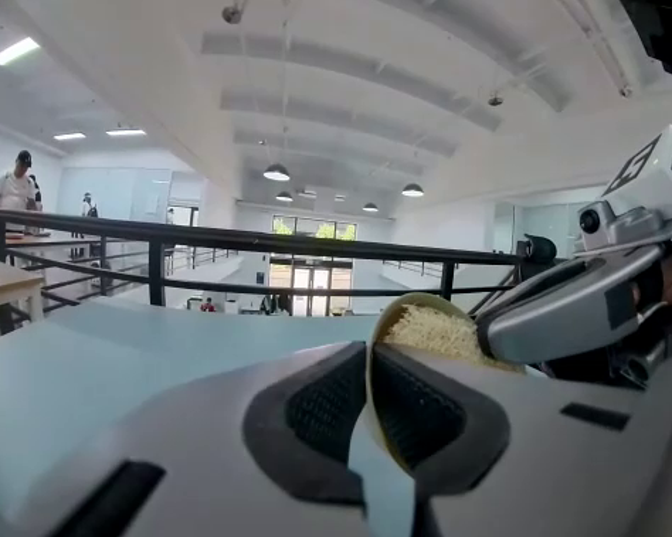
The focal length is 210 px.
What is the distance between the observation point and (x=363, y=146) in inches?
158.08

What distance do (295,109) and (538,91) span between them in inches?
150.58

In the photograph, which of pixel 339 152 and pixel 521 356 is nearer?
pixel 521 356

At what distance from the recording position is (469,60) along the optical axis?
5.066 feet

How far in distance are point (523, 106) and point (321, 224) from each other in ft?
17.872

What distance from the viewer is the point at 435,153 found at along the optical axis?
376.3cm

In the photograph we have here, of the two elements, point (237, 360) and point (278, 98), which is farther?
point (278, 98)

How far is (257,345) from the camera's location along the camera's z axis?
51.9cm

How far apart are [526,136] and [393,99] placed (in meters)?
2.572

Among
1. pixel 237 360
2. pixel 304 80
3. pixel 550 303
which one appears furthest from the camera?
pixel 304 80

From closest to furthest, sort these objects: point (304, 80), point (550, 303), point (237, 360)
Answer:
point (550, 303) → point (237, 360) → point (304, 80)

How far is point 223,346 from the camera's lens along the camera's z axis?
49.0cm

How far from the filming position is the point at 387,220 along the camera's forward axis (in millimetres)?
6306

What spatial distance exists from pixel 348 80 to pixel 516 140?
3234 mm

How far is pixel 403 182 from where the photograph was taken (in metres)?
5.064

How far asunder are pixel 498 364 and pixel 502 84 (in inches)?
140.22

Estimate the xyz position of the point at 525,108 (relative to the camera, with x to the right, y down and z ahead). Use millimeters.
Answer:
(2770, -2361, 1899)

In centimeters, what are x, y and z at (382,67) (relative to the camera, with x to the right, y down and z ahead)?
(51.8, -263.0, 204.8)

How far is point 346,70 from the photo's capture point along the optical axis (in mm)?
2199

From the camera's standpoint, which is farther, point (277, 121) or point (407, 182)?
point (407, 182)

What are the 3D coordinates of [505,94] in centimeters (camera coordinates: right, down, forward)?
(230.6, -241.7, 182.4)

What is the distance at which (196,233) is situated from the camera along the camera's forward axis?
788 mm

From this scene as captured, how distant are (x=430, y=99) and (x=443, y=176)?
90.68 inches
